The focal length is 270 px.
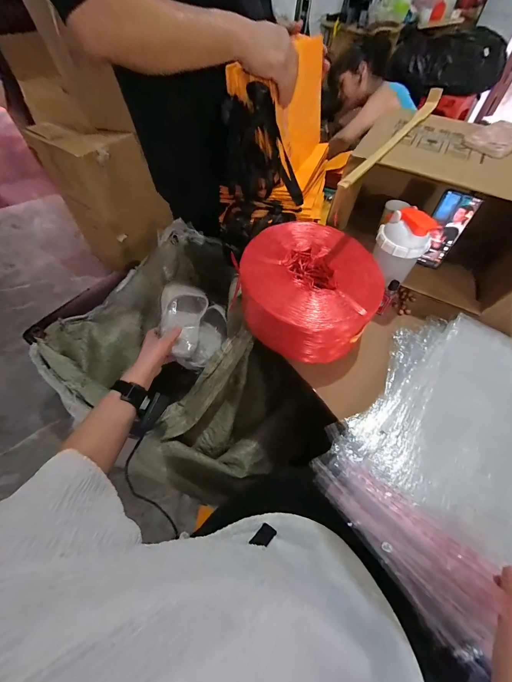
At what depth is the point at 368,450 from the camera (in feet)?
1.47

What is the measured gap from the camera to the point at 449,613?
0.37m

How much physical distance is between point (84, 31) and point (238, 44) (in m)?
0.24

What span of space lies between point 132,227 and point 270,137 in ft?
3.74

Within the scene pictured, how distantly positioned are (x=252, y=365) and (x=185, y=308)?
231mm

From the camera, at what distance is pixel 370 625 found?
39.8 cm

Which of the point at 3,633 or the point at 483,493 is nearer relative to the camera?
the point at 3,633

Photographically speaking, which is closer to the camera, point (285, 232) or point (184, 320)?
point (285, 232)

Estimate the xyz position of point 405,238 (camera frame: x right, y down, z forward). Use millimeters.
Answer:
(294, -202, 540)

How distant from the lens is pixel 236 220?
0.69m

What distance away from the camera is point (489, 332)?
21.47 inches

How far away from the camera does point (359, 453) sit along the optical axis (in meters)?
0.45

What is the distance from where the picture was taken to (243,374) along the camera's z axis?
0.67 metres

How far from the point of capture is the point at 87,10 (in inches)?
15.63

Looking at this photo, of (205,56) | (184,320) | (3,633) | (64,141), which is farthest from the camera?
(64,141)

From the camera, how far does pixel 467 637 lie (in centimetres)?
35.7

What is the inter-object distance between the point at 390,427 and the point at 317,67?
32.46 inches

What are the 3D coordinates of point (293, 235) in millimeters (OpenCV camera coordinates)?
(80, -224, 584)

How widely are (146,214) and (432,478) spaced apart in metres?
1.63

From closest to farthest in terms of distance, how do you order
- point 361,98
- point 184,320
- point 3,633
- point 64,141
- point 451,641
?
point 3,633 < point 451,641 < point 184,320 < point 64,141 < point 361,98

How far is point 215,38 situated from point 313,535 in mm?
860

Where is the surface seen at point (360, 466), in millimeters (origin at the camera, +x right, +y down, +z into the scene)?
(168, 201, 438)
